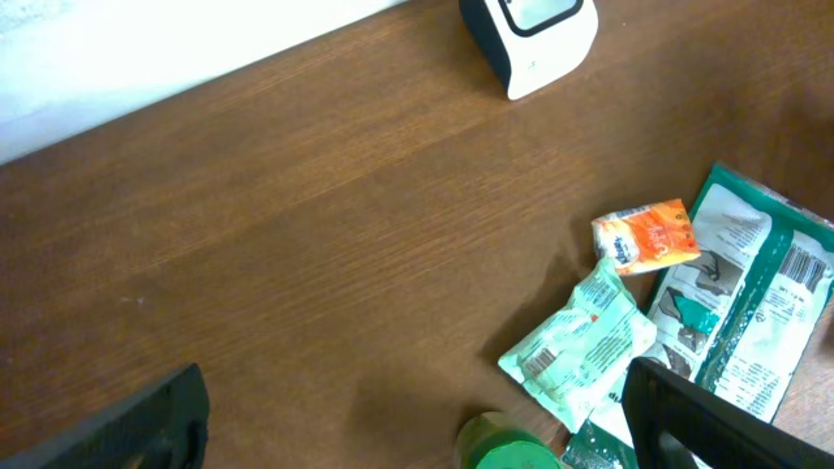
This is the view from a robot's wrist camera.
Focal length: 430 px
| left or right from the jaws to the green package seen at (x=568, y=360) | right |
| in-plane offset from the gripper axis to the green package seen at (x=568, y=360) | 12.1 centimeters to the right, then 16.7 centimeters down |
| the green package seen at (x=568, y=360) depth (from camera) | 34.0 centimeters |
